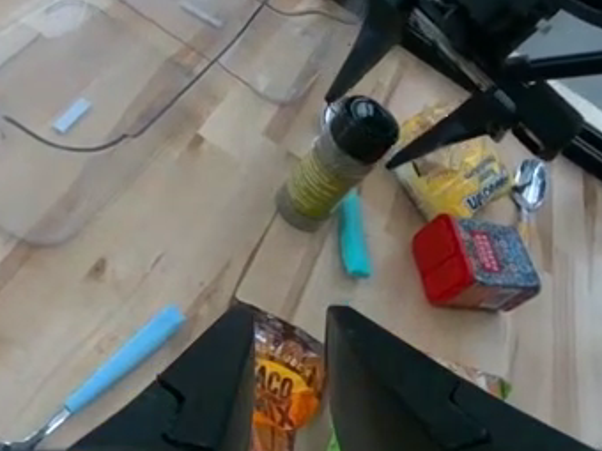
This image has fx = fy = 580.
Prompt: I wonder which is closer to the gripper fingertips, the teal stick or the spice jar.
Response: the spice jar

